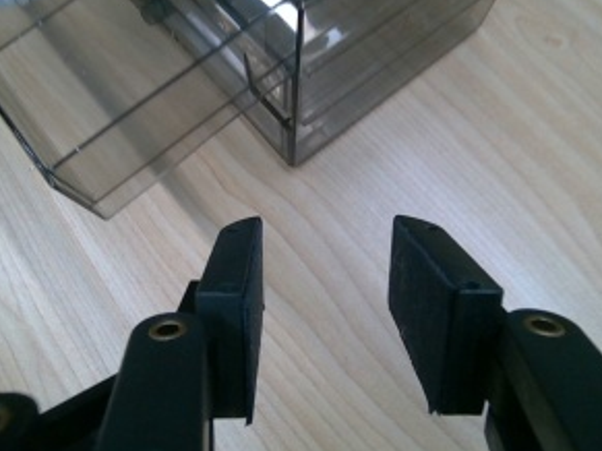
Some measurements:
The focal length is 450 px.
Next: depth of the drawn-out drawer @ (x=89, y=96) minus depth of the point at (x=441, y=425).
37mm

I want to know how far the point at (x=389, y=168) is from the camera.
222mm

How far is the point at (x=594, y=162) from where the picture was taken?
227mm

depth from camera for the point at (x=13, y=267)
200mm

